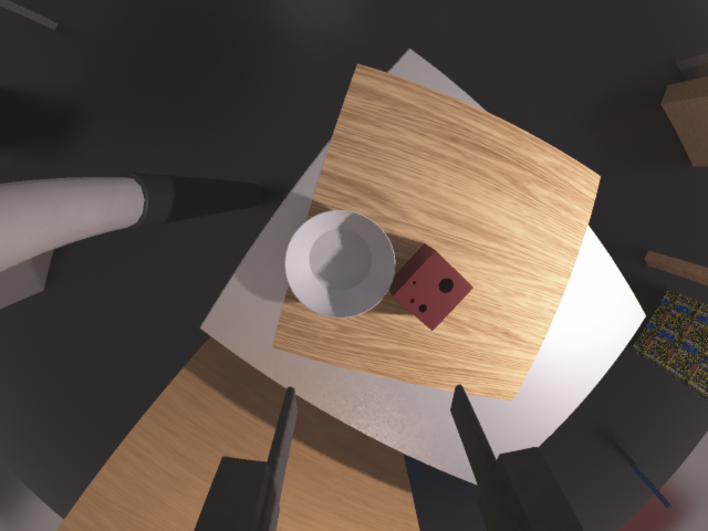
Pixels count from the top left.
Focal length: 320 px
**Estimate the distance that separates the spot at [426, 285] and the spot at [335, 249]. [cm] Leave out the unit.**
13

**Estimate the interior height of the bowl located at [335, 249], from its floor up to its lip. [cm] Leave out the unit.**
4

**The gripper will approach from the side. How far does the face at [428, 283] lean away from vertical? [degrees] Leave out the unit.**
90

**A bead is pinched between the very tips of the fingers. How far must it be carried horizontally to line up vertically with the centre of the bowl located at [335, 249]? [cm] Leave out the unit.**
2

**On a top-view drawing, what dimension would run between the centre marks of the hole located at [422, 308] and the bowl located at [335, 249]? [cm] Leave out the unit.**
12

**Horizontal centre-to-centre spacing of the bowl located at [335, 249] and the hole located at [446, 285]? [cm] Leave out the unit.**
14

